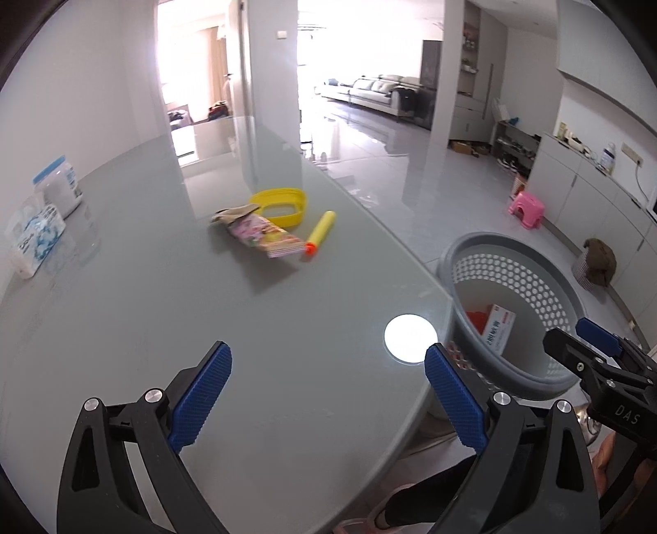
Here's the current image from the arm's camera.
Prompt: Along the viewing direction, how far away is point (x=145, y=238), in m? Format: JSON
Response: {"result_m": 0.283}

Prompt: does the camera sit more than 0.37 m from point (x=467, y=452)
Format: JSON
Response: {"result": true}

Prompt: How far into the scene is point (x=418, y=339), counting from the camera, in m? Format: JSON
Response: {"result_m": 0.191}

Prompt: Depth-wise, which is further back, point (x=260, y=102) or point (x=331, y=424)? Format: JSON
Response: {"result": "point (x=260, y=102)"}

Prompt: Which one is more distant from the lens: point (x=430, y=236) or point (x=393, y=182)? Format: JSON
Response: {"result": "point (x=393, y=182)"}

